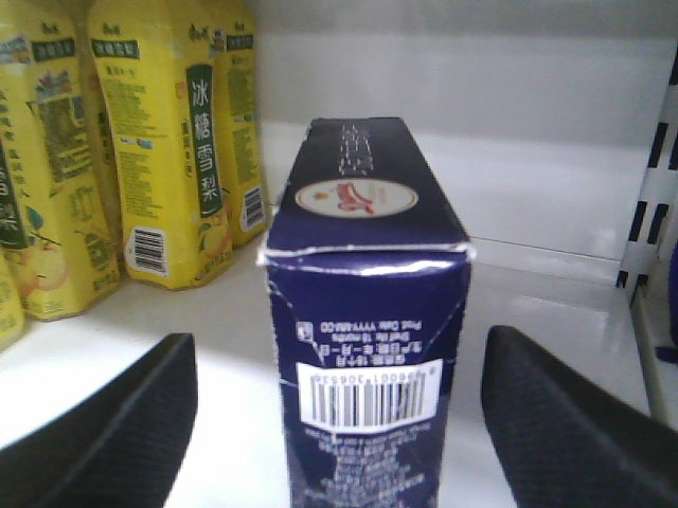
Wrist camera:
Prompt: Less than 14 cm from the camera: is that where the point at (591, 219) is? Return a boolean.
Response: False

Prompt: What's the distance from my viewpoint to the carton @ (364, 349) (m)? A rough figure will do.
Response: 0.11 m.

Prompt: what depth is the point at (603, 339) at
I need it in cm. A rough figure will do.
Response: 29 cm.

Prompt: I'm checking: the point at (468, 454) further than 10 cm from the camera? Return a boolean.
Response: True

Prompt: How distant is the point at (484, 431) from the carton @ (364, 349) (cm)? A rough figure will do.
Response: 15 cm.

